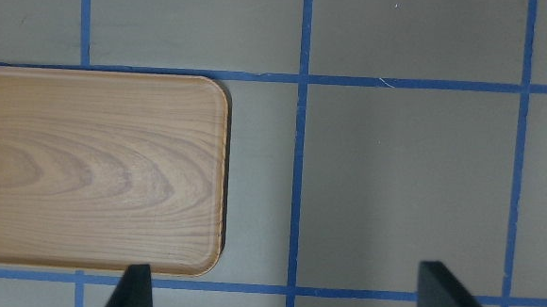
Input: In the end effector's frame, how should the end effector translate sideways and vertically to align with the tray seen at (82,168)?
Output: Left 8.0 inches, down 1.5 inches.
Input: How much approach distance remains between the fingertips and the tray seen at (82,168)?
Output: Approx. 13.1 inches.
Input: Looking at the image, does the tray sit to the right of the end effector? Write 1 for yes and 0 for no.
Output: 0
